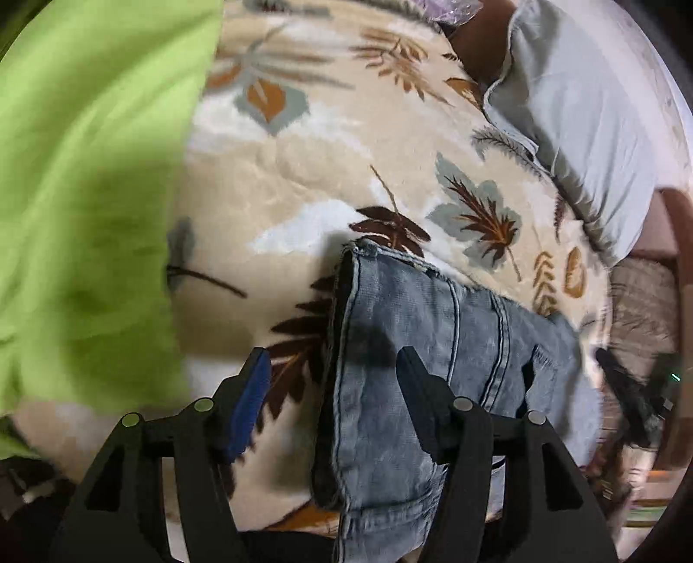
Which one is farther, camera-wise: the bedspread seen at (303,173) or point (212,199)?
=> bedspread seen at (303,173)
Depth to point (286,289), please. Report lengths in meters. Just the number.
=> 0.142
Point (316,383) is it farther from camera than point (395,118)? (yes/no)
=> no
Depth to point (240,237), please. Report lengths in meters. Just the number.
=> 0.137
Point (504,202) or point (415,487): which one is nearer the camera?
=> point (415,487)
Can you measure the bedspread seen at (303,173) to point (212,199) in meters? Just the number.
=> 0.059
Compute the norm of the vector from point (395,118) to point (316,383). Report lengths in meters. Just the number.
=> 0.225
